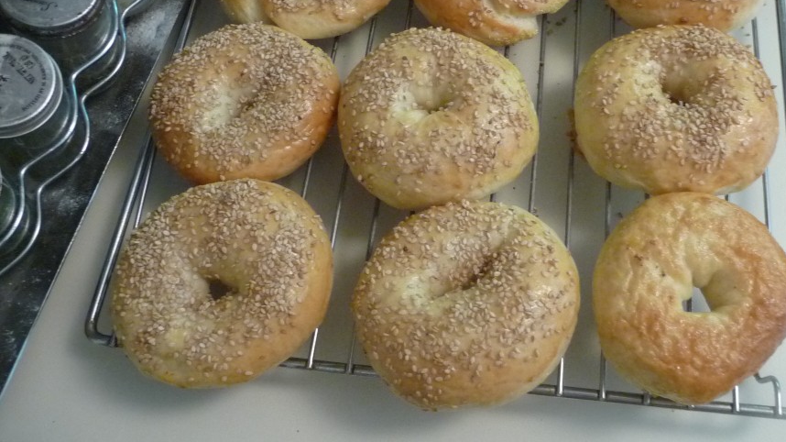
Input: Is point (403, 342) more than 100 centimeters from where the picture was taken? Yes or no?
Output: No.
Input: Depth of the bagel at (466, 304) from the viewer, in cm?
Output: 47 centimeters.
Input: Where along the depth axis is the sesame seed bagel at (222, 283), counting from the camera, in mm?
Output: 511 millimeters.
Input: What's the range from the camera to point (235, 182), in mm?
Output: 501 millimeters.
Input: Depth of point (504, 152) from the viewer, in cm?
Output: 50 centimeters.
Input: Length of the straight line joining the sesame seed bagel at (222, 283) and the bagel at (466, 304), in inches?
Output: 5 inches.
